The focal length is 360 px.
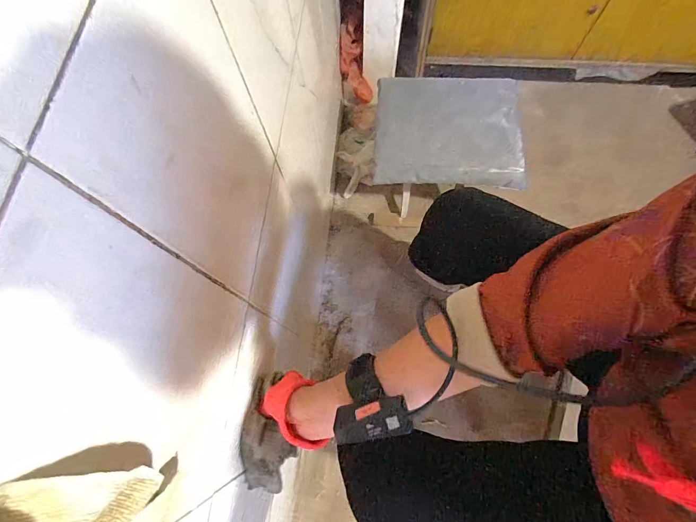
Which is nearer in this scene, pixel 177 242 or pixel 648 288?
pixel 648 288

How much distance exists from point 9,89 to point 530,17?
1.170m

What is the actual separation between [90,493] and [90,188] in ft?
0.484

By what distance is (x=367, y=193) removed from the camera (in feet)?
3.624

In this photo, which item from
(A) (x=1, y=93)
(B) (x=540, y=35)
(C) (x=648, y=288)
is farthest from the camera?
(B) (x=540, y=35)

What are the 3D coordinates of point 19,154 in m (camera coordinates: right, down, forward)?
(-0.134, -0.044, 0.149)

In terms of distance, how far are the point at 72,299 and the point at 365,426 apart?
0.254 metres

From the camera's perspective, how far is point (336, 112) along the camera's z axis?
1.074 meters

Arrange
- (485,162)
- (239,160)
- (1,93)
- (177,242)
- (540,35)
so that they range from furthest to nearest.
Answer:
(540,35) > (485,162) > (239,160) > (177,242) > (1,93)

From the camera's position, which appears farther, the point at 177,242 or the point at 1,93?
the point at 177,242

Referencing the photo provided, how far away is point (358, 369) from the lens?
0.390 m

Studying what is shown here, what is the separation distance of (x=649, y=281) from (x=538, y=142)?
109.7cm

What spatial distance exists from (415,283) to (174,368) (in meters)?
0.812

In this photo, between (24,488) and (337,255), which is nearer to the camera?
(24,488)

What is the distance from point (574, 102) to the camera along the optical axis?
1.179 m

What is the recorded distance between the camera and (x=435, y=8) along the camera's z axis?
0.946 metres

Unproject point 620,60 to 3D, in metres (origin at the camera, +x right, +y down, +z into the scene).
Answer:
(0.789, -0.580, 1.055)

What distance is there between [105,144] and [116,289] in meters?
0.082

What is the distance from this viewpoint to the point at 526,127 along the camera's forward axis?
3.808ft

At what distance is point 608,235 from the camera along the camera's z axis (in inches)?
10.02

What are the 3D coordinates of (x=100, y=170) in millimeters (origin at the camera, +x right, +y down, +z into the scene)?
(-132, -48, 193)

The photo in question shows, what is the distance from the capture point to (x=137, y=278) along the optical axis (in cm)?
23.3

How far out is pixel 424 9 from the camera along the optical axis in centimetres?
94.3
